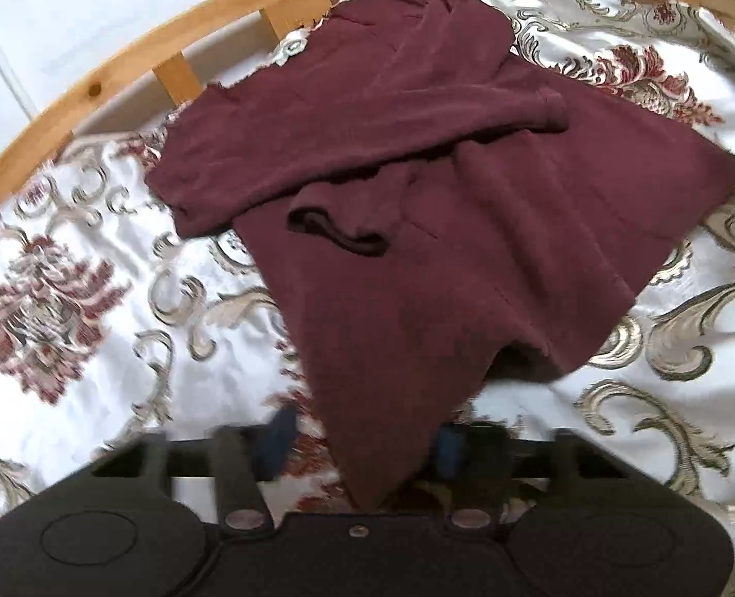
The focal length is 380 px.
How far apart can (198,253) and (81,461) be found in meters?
0.17

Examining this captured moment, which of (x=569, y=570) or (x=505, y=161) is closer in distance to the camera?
(x=569, y=570)

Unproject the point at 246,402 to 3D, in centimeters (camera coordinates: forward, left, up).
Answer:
(19.0, 6.4, -5.4)

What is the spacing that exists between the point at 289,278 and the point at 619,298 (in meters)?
0.18

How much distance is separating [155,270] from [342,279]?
0.17 meters

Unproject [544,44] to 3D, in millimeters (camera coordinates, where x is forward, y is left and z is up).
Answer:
(318, -192, 277)

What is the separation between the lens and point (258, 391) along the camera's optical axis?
0.633ft

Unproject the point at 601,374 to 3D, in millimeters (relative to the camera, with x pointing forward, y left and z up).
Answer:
(147, -105, -33)

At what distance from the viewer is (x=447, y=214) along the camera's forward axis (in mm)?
228

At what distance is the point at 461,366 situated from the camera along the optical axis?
0.16 meters

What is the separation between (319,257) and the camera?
230 mm

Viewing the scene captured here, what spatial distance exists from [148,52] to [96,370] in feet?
1.41

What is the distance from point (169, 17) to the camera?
412mm

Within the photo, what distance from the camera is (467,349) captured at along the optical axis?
0.523ft

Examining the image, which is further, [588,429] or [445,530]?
[588,429]

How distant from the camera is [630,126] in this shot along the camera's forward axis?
227mm

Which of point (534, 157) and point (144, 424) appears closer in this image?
point (144, 424)

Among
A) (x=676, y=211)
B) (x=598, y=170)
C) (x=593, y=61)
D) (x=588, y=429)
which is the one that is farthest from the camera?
(x=593, y=61)

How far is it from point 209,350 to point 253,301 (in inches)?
1.64

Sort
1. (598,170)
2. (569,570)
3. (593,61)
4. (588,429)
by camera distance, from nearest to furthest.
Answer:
1. (569,570)
2. (588,429)
3. (598,170)
4. (593,61)

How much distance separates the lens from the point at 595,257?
170mm

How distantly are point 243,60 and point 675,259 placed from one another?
0.60m

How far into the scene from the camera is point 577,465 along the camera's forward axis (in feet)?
0.24
